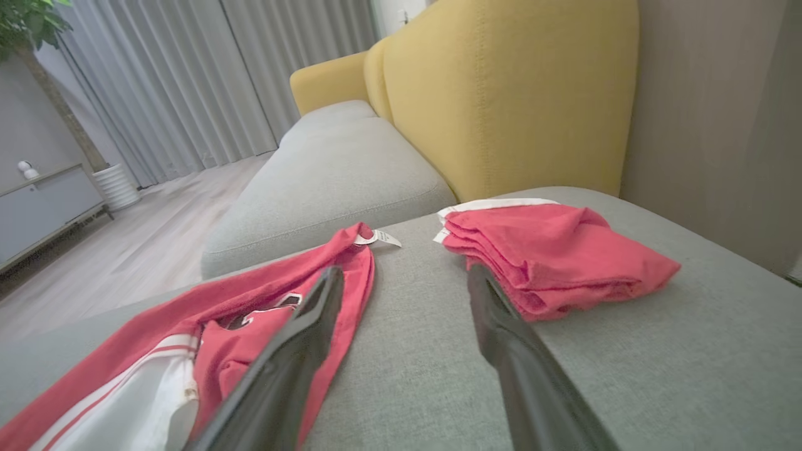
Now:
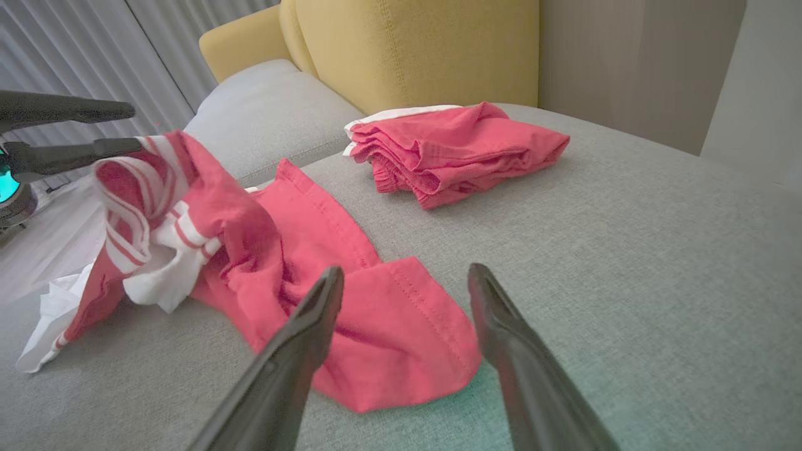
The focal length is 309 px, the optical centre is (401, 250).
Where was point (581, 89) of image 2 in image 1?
[672, 179]
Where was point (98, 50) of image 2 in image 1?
[203, 75]
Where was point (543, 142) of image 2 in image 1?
[654, 271]
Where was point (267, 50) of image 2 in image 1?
[348, 91]
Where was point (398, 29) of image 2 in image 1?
[490, 107]
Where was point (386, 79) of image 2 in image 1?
[470, 149]
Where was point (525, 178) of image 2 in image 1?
[628, 302]
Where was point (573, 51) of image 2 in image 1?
[667, 141]
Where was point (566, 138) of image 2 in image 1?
[677, 266]
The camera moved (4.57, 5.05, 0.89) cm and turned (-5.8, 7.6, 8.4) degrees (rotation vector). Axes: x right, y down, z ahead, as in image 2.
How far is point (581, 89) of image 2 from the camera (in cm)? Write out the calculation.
In image 1: (672, 179)
Lens distortion: too large to triangulate
Depth by eye: about 54.3 cm
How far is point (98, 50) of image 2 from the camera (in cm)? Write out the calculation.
In image 1: (203, 75)
Lens distortion: too large to triangulate
Depth by eye: about 259.3 cm
